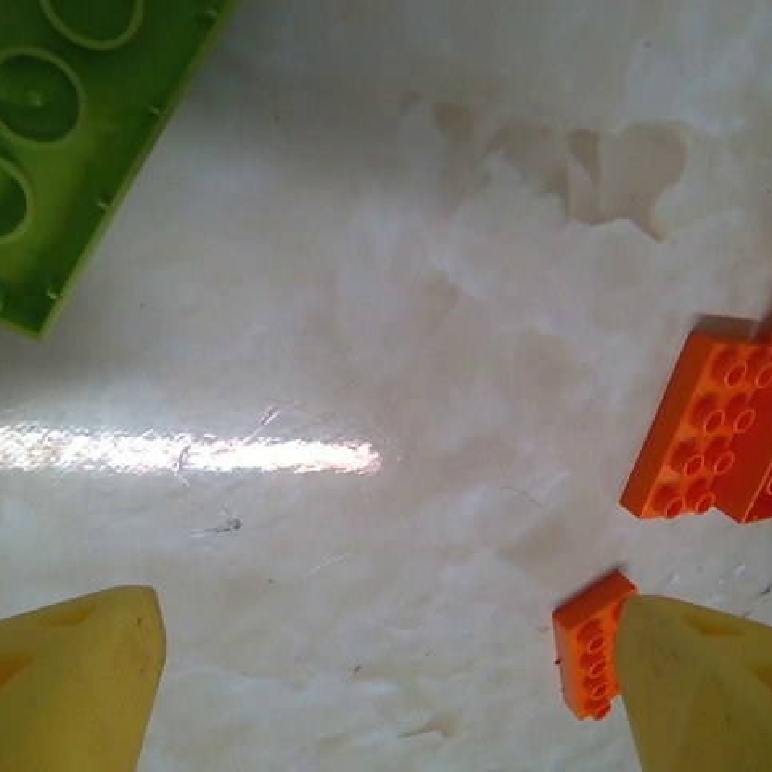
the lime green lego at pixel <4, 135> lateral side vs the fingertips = left
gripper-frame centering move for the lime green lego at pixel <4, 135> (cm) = left 5.5, up 6.6
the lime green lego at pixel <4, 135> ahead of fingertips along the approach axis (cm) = 2.5
